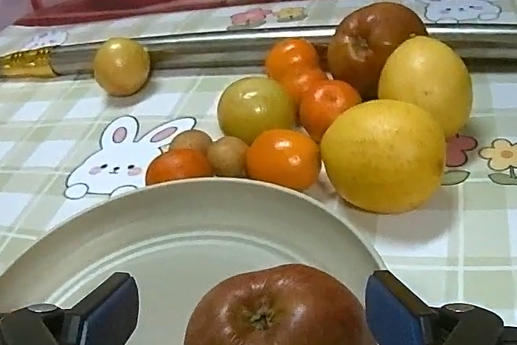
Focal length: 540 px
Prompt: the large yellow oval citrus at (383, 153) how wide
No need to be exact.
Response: About 61 mm.

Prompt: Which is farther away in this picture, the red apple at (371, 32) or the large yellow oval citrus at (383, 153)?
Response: The red apple.

